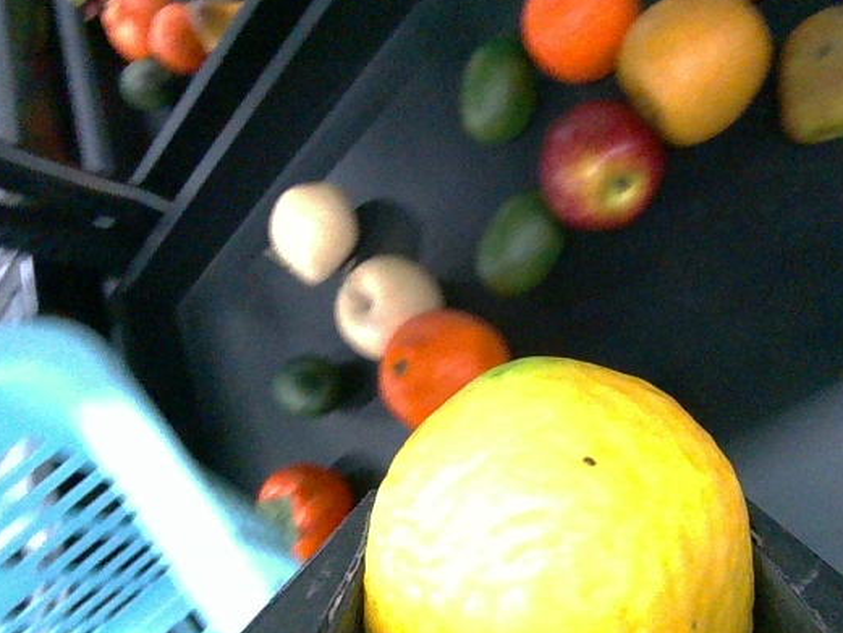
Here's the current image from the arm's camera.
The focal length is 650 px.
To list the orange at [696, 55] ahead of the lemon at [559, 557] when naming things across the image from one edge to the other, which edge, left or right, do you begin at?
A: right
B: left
A
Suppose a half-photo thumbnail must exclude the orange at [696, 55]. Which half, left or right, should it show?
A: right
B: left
B
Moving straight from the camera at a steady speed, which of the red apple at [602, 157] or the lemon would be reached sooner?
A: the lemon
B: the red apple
A
